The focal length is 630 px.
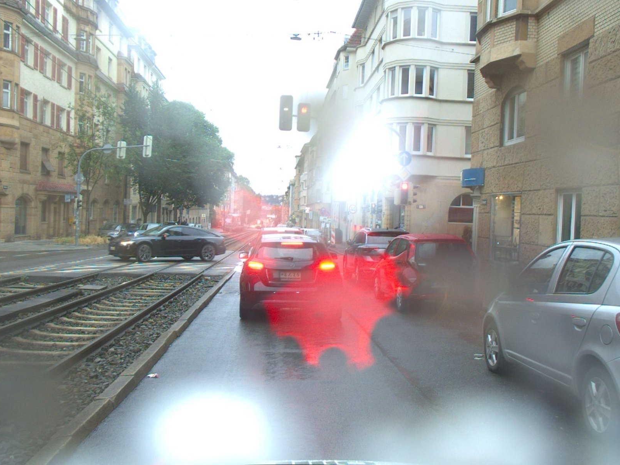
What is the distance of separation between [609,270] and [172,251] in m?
21.9

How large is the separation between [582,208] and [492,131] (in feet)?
20.7

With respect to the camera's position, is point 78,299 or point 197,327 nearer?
point 197,327

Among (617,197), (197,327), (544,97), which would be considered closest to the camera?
(197,327)

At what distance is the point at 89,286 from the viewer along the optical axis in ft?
50.7

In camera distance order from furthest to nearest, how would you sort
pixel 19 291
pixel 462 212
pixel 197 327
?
pixel 462 212 → pixel 19 291 → pixel 197 327

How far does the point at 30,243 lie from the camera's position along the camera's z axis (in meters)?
38.4

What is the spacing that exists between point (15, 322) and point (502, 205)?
1510 cm

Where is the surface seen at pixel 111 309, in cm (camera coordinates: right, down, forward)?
(-399, 147, 1246)

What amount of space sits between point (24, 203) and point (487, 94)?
105 ft

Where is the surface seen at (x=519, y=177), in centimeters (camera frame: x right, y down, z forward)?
(599, -150, 1813)

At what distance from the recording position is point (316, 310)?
1031 cm

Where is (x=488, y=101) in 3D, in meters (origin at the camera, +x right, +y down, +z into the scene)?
(5.91, -4.15, 20.91)

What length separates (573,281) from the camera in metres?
5.67

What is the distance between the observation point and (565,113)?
51.2 feet

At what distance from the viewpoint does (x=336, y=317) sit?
10484 millimetres

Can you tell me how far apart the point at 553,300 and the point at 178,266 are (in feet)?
60.1

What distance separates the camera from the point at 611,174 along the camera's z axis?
13.2m

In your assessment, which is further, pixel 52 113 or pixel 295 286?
pixel 52 113

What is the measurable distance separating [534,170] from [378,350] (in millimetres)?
10706

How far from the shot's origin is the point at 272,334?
400 inches

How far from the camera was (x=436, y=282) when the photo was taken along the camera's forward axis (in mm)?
11840

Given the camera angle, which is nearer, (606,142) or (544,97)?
(606,142)
